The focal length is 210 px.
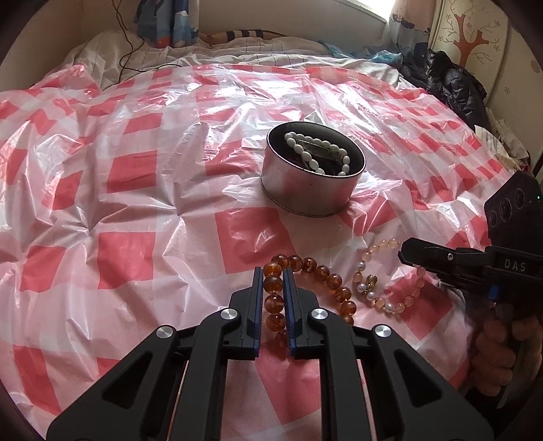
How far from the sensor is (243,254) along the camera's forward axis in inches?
6.09

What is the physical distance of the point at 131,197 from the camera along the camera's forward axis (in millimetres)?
170

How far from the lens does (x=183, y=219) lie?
172mm

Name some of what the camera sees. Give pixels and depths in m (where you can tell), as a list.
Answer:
- amber bead bracelet (307, 265)
- white bead bracelet (317, 154)
- round metal tin (311, 185): 0.163 m
- pale pink bead bracelet (390, 304)

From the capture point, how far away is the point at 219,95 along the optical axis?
13.50 inches

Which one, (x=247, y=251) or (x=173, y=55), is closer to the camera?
(x=247, y=251)

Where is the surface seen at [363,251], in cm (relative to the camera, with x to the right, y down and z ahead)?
(8.0, 2.6, 16.5)

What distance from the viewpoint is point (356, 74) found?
1.780 ft

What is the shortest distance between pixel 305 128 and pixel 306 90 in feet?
0.844

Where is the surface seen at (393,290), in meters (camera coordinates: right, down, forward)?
(0.102, 0.057, 0.144)

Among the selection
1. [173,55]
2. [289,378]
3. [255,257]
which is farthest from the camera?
[173,55]

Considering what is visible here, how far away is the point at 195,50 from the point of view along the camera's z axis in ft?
1.849

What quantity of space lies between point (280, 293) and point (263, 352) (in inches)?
1.46

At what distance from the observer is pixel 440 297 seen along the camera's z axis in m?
0.133

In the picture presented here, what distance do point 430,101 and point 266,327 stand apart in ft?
3.067

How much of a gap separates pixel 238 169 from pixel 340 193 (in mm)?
106

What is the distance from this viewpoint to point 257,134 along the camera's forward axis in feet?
0.845

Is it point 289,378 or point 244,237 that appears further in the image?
point 244,237
